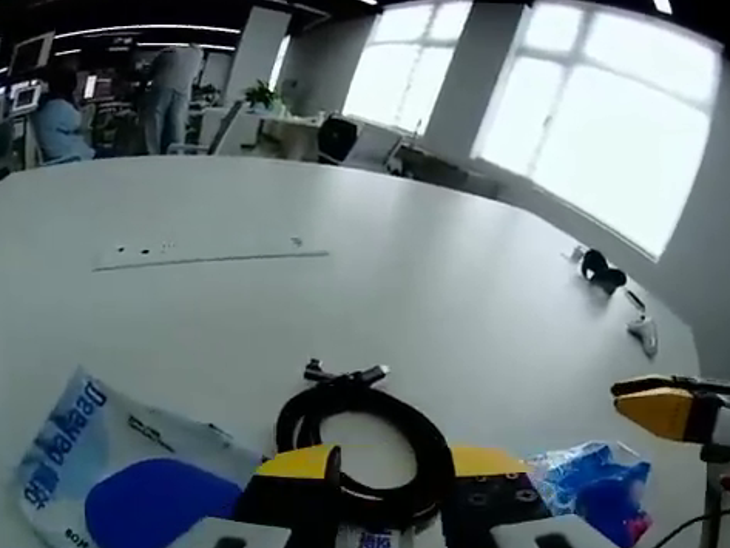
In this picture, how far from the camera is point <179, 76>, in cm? That's 174.2 centimetres.
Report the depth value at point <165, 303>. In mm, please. 250 millimetres from the camera.
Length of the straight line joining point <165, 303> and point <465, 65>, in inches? Somewhere around 128.4 inches.
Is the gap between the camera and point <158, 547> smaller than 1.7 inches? no
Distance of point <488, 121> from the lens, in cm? 246.0 centimetres.
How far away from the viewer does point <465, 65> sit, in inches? Point <465, 65> sits about 100.5 inches away.
